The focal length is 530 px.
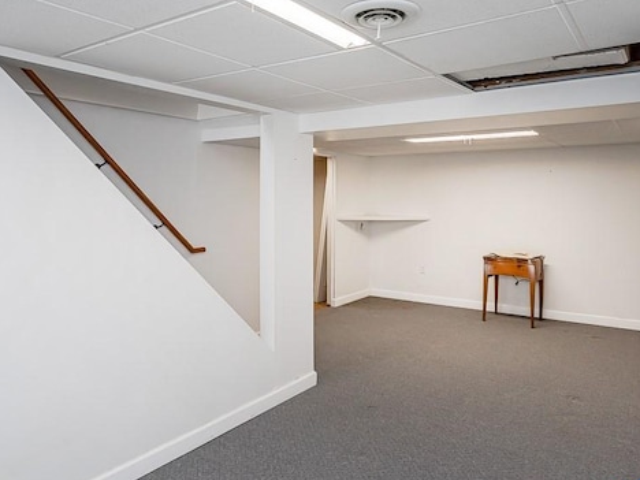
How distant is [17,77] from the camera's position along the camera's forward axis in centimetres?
295

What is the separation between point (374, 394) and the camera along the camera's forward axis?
385 cm

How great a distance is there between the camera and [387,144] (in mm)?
5790

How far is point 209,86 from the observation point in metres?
2.98

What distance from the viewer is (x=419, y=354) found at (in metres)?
4.83

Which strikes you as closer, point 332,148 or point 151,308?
point 151,308

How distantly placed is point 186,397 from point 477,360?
271 cm

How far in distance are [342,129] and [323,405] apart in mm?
1950

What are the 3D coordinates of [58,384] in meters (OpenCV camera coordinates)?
(-1.20, 0.67, 2.41)

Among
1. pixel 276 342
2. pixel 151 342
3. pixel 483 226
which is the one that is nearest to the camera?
pixel 151 342

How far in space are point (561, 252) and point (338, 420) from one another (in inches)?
155

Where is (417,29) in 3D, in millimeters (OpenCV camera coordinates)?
(366, -787, 1993)

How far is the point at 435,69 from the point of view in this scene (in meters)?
2.59

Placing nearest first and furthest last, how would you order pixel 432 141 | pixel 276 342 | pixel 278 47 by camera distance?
pixel 278 47 < pixel 276 342 < pixel 432 141

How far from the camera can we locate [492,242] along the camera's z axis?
6558mm

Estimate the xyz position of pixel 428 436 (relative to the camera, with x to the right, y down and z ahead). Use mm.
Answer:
(663, 1201, 3168)

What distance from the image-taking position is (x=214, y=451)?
3.01 meters

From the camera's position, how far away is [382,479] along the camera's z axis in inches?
106

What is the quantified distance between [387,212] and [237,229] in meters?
2.99

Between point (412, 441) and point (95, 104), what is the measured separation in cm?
308

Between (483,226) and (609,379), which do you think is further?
(483,226)

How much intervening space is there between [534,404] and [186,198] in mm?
3136
